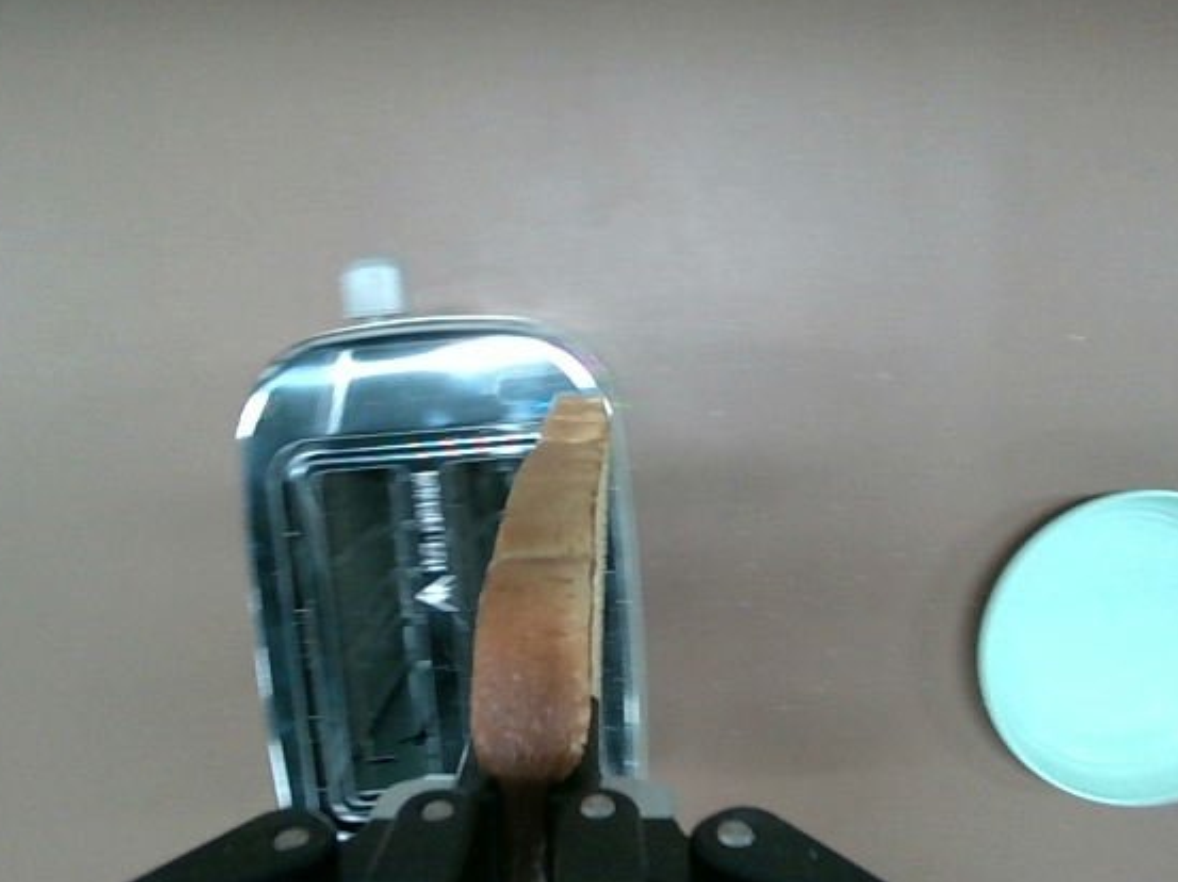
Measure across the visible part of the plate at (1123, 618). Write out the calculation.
Physical span ≈ 19.6 cm
Edges: (1120, 495), (1120, 804)
Span in the image = 804 − 495 = 309 px
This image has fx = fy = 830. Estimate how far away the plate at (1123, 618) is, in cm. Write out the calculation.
Distance = focal length × physical span ÷ span in the image = 830 × 19.6 ÷ 309 = 52.6 cm
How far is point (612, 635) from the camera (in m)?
0.331
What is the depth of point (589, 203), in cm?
49.5
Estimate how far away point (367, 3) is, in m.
0.483
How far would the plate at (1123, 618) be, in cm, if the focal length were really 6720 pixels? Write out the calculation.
Distance = focal length × physical span ÷ span in the image = 6720 × 19.6 ÷ 309 = 426.3 cm
